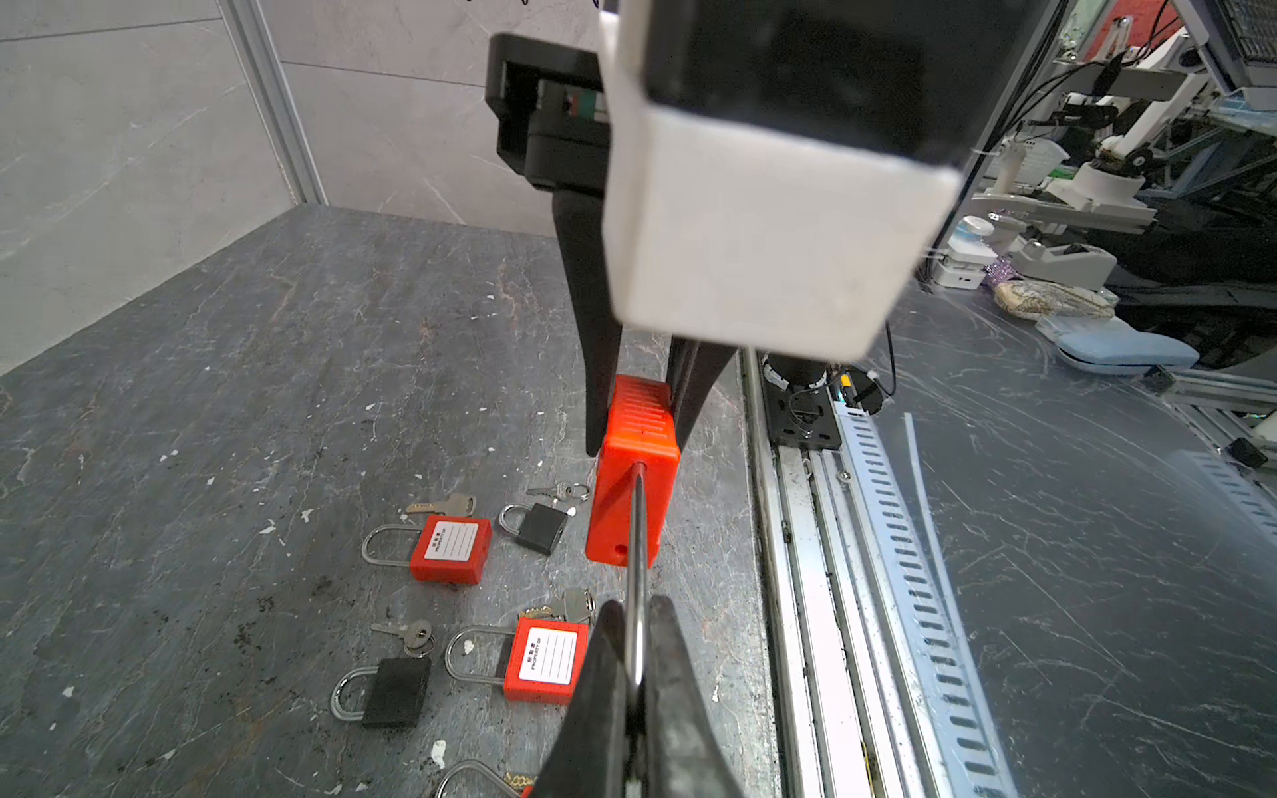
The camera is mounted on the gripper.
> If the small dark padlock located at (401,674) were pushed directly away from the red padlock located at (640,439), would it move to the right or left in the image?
Left.
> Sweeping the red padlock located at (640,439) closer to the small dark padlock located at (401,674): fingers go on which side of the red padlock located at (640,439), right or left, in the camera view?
Right.
